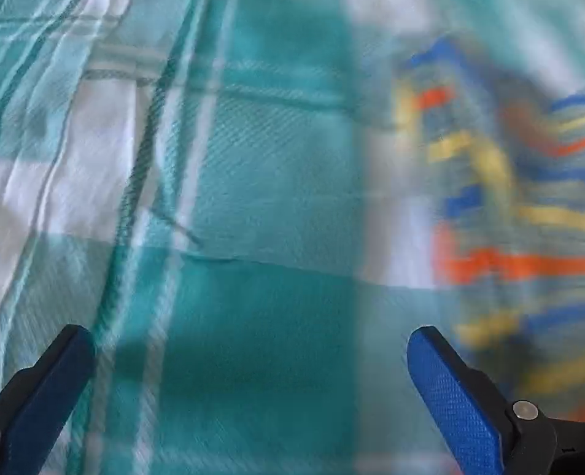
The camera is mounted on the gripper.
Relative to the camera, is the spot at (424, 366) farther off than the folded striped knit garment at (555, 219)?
no
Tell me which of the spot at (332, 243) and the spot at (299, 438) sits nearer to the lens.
the spot at (299, 438)
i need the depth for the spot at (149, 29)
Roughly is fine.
approximately 163 mm
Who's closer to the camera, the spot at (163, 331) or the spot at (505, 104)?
the spot at (163, 331)
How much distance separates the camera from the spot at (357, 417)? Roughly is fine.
approximately 119 mm
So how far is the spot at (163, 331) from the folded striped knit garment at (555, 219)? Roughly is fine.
approximately 178 mm
